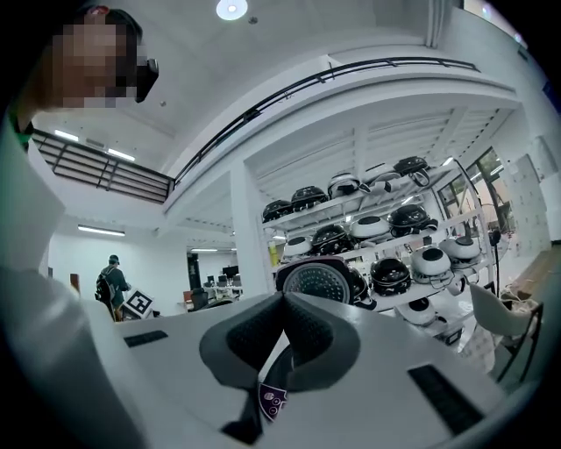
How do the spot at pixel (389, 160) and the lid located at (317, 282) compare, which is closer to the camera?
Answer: the lid located at (317, 282)
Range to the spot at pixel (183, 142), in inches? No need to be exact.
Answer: approx. 120 in
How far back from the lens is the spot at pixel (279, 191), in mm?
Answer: approx. 2787 mm
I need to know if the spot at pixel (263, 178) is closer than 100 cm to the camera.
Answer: nope
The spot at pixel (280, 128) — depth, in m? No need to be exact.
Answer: approx. 1.21 m
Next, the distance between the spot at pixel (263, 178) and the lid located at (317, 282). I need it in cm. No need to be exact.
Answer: approx. 214 cm
